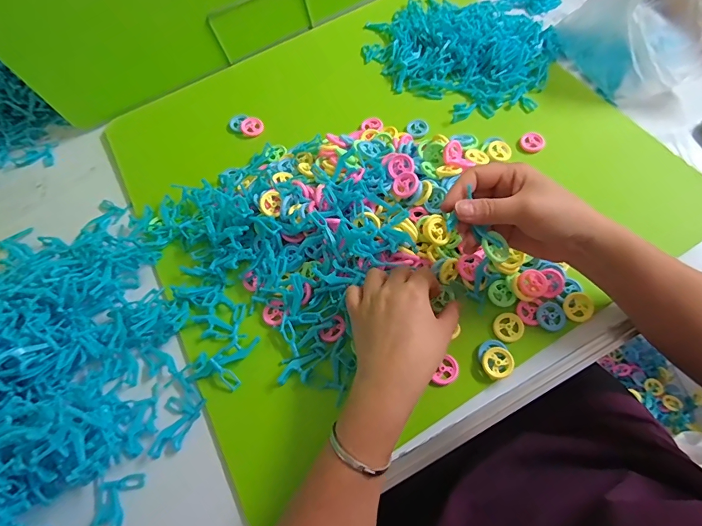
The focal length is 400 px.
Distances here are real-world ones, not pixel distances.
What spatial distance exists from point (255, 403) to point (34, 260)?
1.085 feet

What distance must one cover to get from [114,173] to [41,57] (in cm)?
17.7

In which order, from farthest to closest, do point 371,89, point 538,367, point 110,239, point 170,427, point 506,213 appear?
point 371,89 > point 110,239 > point 170,427 > point 538,367 > point 506,213

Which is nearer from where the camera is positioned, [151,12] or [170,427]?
[170,427]

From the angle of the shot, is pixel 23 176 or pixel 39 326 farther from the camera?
pixel 23 176

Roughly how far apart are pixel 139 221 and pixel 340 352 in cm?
31.2

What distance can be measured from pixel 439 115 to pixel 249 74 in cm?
31.9

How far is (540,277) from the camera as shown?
394mm

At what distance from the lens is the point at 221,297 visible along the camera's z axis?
1.511 feet

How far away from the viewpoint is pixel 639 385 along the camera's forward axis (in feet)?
2.128

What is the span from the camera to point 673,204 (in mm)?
460

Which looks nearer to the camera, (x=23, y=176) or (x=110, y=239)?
(x=110, y=239)

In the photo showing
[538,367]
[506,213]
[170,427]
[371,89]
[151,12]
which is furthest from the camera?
[151,12]

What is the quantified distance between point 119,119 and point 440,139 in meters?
0.451

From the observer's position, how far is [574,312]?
0.384 metres

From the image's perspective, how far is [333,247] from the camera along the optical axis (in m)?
0.427

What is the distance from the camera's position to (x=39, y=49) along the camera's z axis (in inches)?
23.16

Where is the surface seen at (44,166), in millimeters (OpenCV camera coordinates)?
(-416, -133, 608)

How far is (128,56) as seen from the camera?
662 mm

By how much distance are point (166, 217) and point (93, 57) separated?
0.303 metres

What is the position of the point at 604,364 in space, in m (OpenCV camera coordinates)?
(0.484, 0.194, 0.715)

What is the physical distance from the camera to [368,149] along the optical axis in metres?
0.497

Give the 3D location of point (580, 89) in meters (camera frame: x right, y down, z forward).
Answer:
(0.308, -0.232, 0.506)
